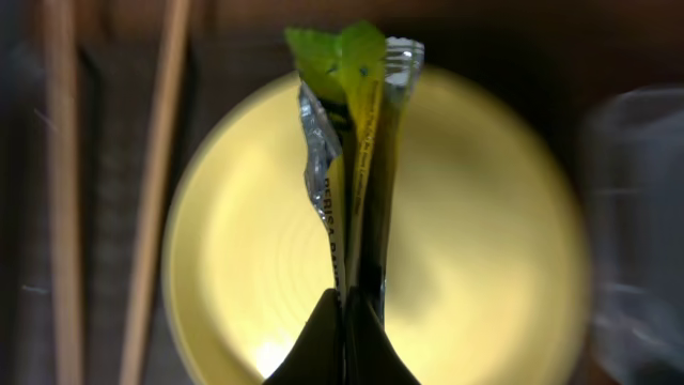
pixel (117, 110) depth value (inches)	8
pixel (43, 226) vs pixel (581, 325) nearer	pixel (581, 325)
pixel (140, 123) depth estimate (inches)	8
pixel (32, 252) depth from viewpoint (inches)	8
